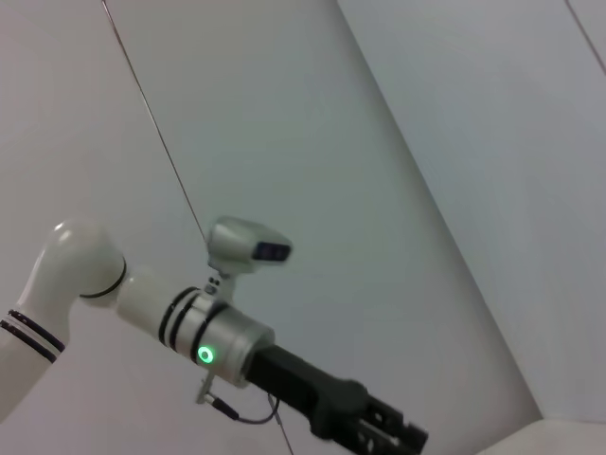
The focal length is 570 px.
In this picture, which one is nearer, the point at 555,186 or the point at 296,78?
the point at 555,186

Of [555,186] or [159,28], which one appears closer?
[555,186]

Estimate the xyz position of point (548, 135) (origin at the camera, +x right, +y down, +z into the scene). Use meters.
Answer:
(0.265, -0.104, 0.640)

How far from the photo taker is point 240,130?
2.847ft

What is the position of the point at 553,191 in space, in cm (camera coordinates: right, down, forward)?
(27.9, -4.2, 66.2)

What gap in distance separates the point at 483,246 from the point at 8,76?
0.716m

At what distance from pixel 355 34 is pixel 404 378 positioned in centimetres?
54.4

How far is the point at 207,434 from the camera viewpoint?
0.790 metres

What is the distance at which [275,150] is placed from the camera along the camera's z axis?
872mm

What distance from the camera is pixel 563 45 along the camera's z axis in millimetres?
589

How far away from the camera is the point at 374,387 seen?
837 mm

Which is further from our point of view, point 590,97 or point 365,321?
point 365,321

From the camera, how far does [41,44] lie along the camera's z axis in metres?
0.842

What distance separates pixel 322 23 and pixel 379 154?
0.231 metres

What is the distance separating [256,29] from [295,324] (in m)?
0.460

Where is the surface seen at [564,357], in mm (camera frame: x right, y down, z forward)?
(327, 165, 741)

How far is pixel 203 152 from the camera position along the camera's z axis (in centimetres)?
85.2

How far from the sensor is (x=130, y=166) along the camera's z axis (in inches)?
32.73

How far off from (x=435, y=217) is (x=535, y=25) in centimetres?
35.0

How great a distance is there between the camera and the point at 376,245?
2.871ft

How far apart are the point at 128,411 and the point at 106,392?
3.9cm
